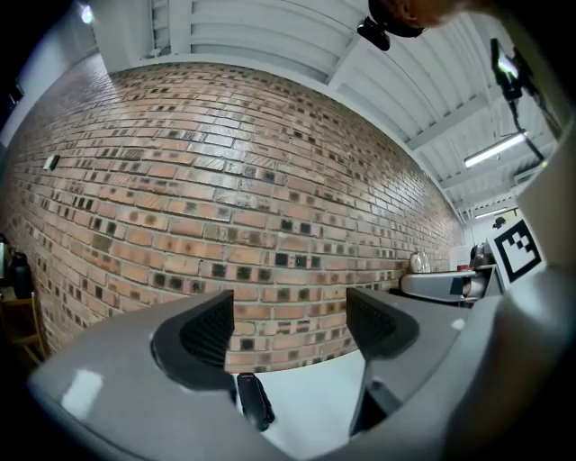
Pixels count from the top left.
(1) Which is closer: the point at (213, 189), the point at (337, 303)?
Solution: The point at (213, 189).
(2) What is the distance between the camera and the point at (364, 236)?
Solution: 57.2 cm.
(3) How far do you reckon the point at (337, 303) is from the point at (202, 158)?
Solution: 69.5 cm.
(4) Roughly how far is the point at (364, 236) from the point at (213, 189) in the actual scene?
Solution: 62.1 cm.
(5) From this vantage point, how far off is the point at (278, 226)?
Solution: 42.8 cm.
